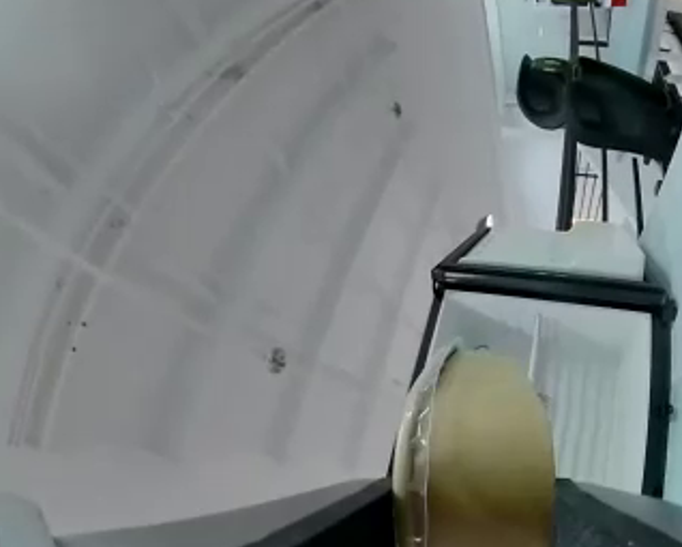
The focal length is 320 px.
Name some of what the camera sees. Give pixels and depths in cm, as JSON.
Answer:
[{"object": "fridge", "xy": [582, 361], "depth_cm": 55.6}, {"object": "container", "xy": [475, 500], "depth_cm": 7.8}]

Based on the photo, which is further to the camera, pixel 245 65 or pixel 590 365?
pixel 245 65

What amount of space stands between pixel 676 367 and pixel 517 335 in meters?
0.35

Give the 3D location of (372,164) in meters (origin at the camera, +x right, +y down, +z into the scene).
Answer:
(0.342, -1.395, 4.207)

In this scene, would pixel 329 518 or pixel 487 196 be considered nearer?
pixel 329 518

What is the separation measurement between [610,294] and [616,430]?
295mm

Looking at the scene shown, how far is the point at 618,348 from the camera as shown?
0.50 m

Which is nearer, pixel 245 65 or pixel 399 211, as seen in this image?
pixel 245 65

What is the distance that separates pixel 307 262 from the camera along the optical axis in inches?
138.00

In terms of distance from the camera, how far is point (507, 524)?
2.84 inches

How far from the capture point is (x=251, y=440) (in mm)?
2857

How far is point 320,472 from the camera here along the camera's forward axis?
11.148 ft

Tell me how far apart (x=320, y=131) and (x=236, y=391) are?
8.774 feet

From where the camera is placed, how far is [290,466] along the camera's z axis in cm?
313.6

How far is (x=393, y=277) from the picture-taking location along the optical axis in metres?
4.51

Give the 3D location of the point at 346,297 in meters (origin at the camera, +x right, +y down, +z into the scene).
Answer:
(0.056, 0.272, 3.906)

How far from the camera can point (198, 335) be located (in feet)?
8.59

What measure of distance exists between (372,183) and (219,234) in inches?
83.34
